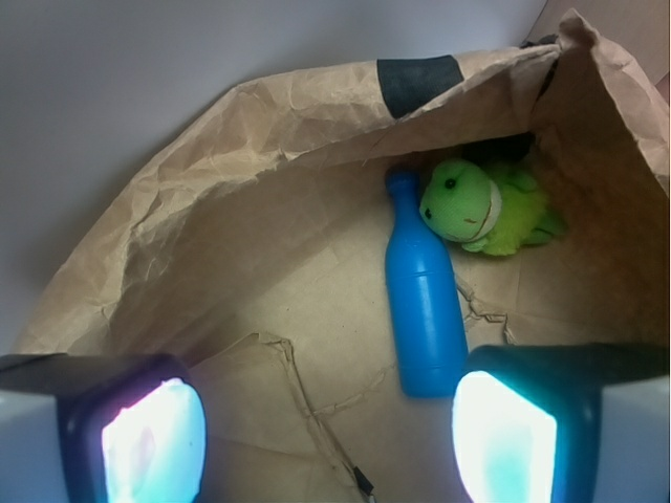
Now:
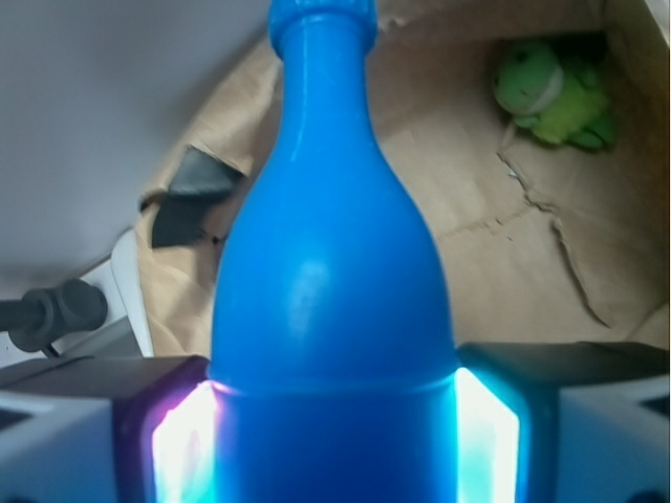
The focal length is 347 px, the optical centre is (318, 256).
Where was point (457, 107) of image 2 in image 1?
[378, 217]
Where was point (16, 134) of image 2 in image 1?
out of view
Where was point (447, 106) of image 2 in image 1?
[367, 217]
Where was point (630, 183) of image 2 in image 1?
[578, 277]
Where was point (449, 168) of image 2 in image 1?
[379, 286]
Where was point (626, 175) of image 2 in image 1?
[571, 269]
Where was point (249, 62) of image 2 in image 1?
[93, 236]
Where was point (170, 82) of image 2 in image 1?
[19, 244]
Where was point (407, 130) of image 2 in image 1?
[327, 248]
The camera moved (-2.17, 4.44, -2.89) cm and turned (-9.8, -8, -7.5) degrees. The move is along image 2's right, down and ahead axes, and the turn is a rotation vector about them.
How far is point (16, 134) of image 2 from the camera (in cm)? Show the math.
Match in image 1: out of view, so can't triangulate
Depth by eye ≈ 14.8 cm
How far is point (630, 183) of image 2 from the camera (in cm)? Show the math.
Match in image 1: (578, 277)
Lens distortion: too large to triangulate
Depth by eye ≈ 18.3 cm
